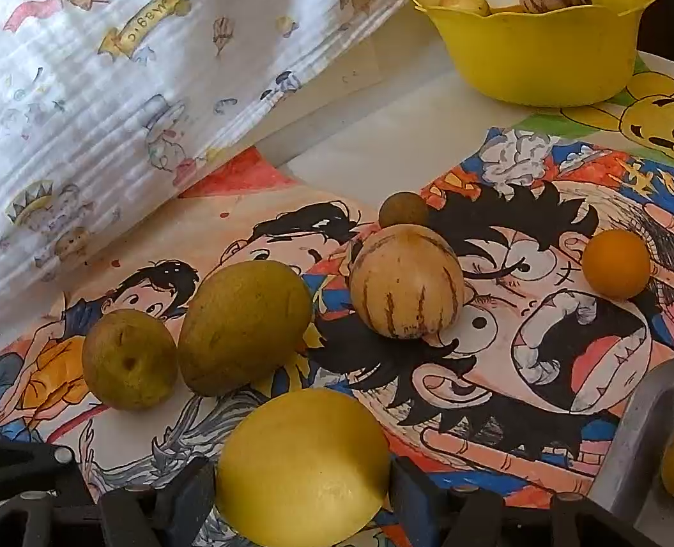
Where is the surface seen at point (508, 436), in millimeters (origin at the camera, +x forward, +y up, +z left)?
(170, -61, -68)

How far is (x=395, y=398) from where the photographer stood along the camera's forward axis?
19.9 cm

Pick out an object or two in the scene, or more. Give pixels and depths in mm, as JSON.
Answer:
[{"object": "yellow bowl", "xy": [540, 51], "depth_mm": 307}, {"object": "small brown fruit", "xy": [402, 210], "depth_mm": 271}, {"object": "striped melon-like fruit", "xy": [407, 281], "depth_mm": 195}, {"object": "big yellow fruit", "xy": [303, 469], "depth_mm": 121}]

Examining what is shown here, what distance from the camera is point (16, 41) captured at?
0.725 ft

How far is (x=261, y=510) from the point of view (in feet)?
0.395

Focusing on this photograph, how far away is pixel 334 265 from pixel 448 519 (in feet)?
0.668

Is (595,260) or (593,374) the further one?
(595,260)

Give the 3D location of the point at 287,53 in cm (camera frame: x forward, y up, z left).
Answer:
(35.4, 17.8, 3.6)

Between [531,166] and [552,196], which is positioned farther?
[531,166]

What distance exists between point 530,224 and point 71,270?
1.030 ft

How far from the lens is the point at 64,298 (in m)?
0.338

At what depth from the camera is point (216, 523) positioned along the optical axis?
16.8 centimetres

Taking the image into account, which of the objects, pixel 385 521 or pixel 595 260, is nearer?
pixel 385 521

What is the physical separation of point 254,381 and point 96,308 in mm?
180

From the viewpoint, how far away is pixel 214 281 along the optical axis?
0.213 m

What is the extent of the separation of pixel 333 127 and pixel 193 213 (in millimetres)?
151

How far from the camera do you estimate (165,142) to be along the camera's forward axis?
31.6cm

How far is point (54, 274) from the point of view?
30.1cm
